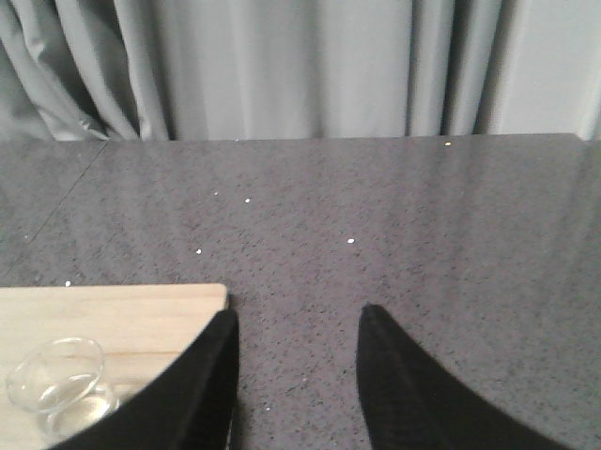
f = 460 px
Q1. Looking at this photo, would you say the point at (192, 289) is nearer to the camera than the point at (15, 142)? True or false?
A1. true

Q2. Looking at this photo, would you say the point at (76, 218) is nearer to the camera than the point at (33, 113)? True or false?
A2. true

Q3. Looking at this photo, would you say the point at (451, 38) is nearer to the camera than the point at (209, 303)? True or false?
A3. false

